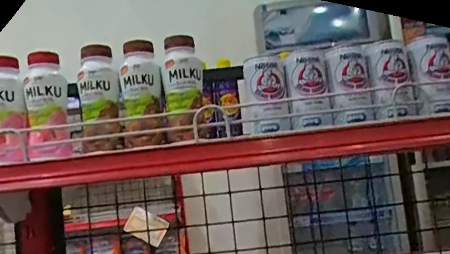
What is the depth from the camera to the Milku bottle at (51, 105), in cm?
58.7
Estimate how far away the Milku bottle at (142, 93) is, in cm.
57.9
